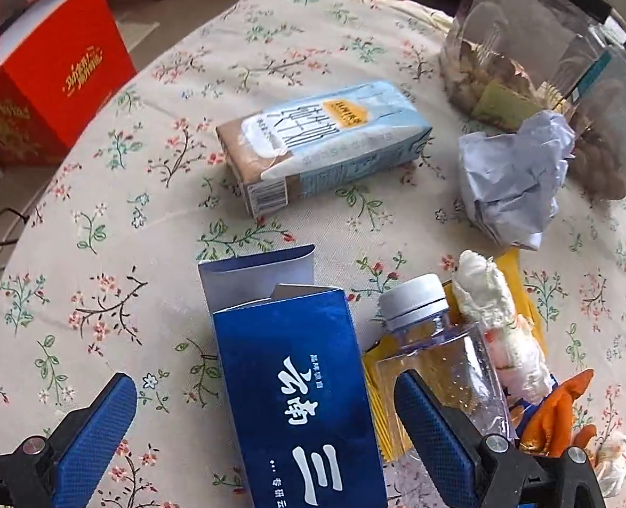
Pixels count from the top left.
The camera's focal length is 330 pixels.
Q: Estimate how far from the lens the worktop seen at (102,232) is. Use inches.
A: It's 6.8 inches away.
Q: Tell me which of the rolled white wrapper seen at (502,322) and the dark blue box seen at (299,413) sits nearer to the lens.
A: It's the dark blue box.
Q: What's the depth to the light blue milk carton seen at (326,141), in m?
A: About 0.165 meters from the camera.
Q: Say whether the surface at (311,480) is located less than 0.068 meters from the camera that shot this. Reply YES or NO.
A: NO
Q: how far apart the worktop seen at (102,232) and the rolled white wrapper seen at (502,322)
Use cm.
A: I'd say 22.8 centimeters.
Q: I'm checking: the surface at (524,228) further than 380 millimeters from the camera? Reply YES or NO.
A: NO
